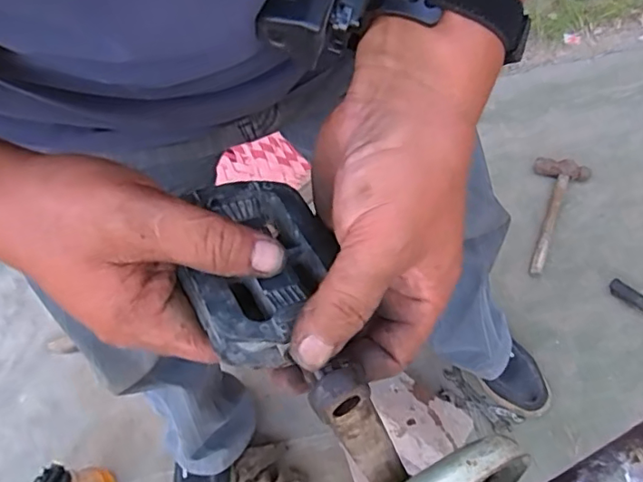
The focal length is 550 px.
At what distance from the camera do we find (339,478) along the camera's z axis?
93.7cm

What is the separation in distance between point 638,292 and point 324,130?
0.925 meters

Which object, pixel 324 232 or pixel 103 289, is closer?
pixel 103 289

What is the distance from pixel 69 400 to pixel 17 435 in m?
0.101

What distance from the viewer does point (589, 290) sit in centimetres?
100.6

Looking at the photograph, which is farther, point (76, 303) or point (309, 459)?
point (309, 459)

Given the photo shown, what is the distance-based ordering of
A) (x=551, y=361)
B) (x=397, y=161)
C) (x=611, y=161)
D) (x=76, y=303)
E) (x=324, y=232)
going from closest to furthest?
(x=397, y=161), (x=76, y=303), (x=324, y=232), (x=551, y=361), (x=611, y=161)

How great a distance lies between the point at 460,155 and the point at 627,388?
875mm

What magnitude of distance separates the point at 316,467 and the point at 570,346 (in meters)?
0.510

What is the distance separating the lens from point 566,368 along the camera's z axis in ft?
3.094

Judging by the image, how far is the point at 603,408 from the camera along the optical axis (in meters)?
0.887

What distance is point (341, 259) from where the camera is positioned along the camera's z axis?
0.219 m

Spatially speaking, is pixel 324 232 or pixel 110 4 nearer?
pixel 110 4

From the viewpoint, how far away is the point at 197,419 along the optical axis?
0.769 m

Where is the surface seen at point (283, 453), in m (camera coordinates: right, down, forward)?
(-0.059, 0.368, 0.959)

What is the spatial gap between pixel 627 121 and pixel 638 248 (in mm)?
419

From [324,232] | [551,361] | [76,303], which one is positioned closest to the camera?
[76,303]

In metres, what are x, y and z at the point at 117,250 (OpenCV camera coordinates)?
(-0.077, 0.004, 0.233)

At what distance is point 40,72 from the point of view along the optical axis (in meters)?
0.292

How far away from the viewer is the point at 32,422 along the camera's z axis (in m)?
1.148

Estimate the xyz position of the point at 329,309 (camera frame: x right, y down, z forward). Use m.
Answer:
(0.005, 0.027, 0.217)

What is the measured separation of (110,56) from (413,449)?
28.96 inches

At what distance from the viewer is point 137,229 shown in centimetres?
23.1
